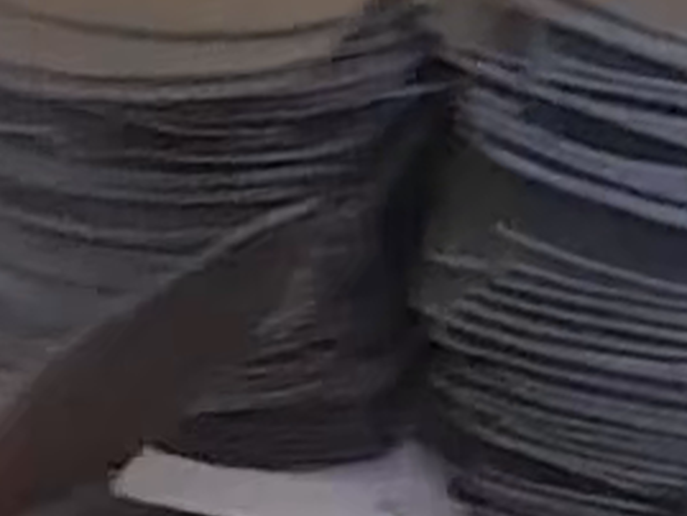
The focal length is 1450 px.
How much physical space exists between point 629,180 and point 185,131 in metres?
0.173

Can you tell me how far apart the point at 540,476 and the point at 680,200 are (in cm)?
13.7

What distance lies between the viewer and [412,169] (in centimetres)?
64.4

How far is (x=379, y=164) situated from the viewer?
637 mm

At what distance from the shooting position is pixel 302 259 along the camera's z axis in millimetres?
648

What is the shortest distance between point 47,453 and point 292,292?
0.130 metres

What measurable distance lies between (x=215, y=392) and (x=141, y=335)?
1.74 inches

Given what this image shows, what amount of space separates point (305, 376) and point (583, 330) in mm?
146

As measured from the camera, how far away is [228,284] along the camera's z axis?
64.3 cm

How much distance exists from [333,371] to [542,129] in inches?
6.68

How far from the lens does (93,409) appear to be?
2.089 ft

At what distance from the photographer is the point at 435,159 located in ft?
2.077

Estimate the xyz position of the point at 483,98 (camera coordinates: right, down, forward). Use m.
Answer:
(0.051, -0.059, 0.550)

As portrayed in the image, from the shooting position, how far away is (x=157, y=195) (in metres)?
0.601

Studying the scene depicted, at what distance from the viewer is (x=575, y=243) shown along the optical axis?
57.7 cm

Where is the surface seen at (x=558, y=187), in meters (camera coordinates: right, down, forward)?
(0.081, -0.027, 0.568)

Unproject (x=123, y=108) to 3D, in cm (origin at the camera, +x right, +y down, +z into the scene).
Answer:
(-8.9, -6.1, 58.5)

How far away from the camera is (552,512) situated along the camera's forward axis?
62.8cm
